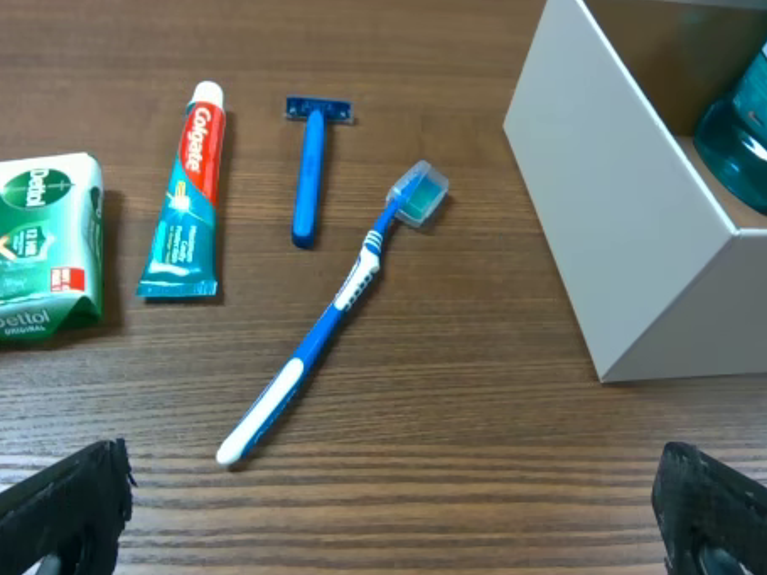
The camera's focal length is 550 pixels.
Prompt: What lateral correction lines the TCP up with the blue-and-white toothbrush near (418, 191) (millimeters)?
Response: Right by 12 mm

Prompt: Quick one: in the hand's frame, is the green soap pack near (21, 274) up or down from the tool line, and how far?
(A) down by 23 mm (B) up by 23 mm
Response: A

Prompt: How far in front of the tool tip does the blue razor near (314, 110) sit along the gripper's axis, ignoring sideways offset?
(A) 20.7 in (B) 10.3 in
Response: B

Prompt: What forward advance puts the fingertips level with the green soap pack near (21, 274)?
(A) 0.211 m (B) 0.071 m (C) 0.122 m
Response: C

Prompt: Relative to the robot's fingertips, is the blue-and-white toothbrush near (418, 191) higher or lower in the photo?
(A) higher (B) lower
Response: A

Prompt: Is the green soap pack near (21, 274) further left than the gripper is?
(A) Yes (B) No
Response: A

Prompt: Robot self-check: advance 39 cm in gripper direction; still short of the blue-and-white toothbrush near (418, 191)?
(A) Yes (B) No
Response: B

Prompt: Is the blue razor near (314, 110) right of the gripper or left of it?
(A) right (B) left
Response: B

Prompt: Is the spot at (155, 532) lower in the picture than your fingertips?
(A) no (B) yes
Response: B

